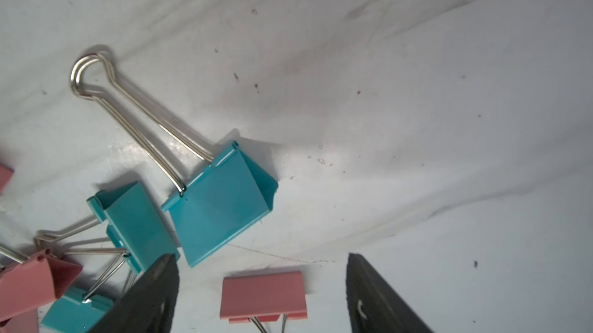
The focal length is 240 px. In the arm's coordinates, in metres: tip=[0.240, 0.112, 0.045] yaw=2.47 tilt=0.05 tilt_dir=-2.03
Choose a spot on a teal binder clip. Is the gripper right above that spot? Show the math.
Teal binder clip: pixel (224, 201)
Where the gripper would land: (264, 214)
Offset right in the picture ≈ -0.017 m
Offset up in the picture ≈ 0.016 m
Picture right, in the arm's axes = (cos(yaw), sin(yaw)) = (cos(2.47), sin(2.47)) = (-0.783, 0.622)
Picture up, in the arm's axes = (-sin(yaw), cos(yaw)) = (-0.622, -0.783)
Move = offset right * picture right + offset up * picture up = -0.017 * (-0.783, 0.622) + 0.016 * (-0.622, -0.783) = (0.003, -0.023) m
Goal = tip + move = (0.240, 0.112) + (0.003, -0.023) = (0.243, 0.089) m
Length of the move = sqrt(0.003^2 + (-0.023)^2) = 0.023 m
Lined up (within 0.02 m)? 0.023 >= 0.02, so no
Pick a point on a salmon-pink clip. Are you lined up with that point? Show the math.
Salmon-pink clip: pixel (259, 297)
Where the gripper would land: (264, 214)
Offset right in the picture ≈ -0.003 m
Offset up in the picture ≈ -0.053 m
Picture right, in the arm's axes = (cos(yaw), sin(yaw)) = (cos(2.47), sin(2.47)) = (-0.783, 0.622)
Picture up, in the arm's axes = (-sin(yaw), cos(yaw)) = (-0.622, -0.783)
Move = offset right * picture right + offset up * picture up = -0.003 * (-0.783, 0.622) + (-0.053) * (-0.622, -0.783) = (0.035, 0.040) m
Goal = tip + move = (0.240, 0.112) + (0.035, 0.040) = (0.275, 0.152) m
Length of the move = sqrt(0.035^2 + 0.040^2) = 0.053 m
Lined up (within 0.02 m)? 0.053 >= 0.02, so no
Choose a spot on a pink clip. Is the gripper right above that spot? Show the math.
Pink clip: pixel (31, 284)
Where the gripper would land: (264, 214)
Offset right in the picture ≈ -0.124 m
Offset up in the picture ≈ -0.038 m
Picture right, in the arm's axes = (cos(yaw), sin(yaw)) = (cos(2.47), sin(2.47)) = (-0.783, 0.622)
Picture up, in the arm's axes = (-sin(yaw), cos(yaw)) = (-0.622, -0.783)
Move = offset right * picture right + offset up * picture up = -0.124 * (-0.783, 0.622) + (-0.038) * (-0.622, -0.783) = (0.121, -0.047) m
Goal = tip + move = (0.240, 0.112) + (0.121, -0.047) = (0.361, 0.065) m
Length of the move = sqrt(0.121^2 + (-0.047)^2) = 0.130 m
Lined up (within 0.02 m)? 0.130 >= 0.02, so no
